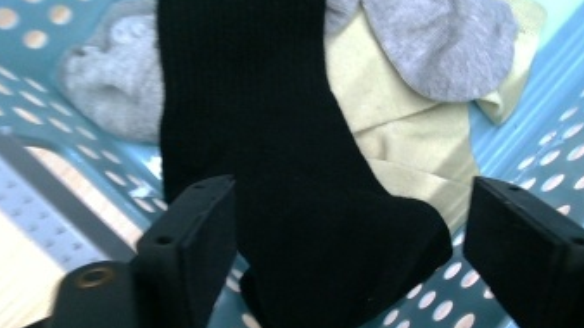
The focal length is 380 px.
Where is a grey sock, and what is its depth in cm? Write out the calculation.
Position in the image: (444, 33)
Opposite edges: (382, 48), (512, 48)
Size in the image = 512 - 382 = 130 px
True size ~ 5.9 cm
Distance from the camera = focal length * true size / size in the image = 380 * 5.9 / 130 = 17.2 cm
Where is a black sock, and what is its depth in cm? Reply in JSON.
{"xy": [342, 244], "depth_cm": 15.3}
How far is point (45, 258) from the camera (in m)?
0.179
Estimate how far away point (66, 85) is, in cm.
16.6
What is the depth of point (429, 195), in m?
0.170
